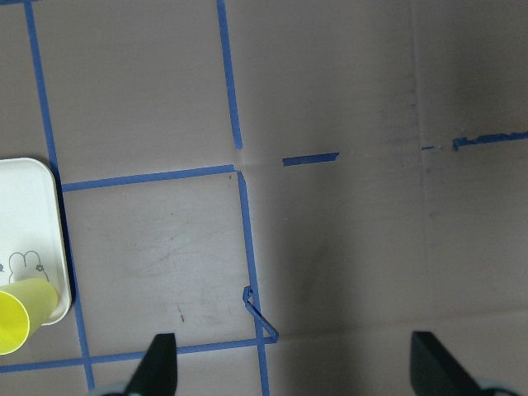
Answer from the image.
Q: How much lateral travel brings the tool tip in line with the cup?
A. 28.9 cm left
B. 28.9 cm right
A: A.
Q: How far does the hand have to reach forward to get level with the cup?
A. 27.5 cm
B. 16.5 cm
A: A.
